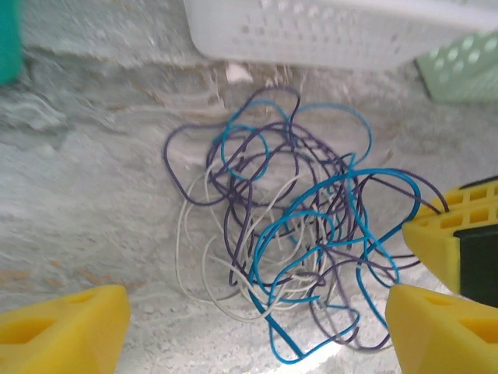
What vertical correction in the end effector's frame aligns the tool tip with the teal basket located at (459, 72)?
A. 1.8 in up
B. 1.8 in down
A. 1.8 in up
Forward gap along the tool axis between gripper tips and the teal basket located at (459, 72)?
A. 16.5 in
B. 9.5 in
B. 9.5 in
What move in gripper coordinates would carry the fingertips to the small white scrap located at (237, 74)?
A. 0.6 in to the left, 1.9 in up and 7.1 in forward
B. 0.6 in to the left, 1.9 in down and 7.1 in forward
A. 0.6 in to the left, 1.9 in up and 7.1 in forward
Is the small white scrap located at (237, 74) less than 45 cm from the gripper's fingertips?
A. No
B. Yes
B. Yes
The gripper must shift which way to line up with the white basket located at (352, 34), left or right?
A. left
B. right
B. right
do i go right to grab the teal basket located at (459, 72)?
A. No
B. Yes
B. Yes
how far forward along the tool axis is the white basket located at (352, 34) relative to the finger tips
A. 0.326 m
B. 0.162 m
B. 0.162 m
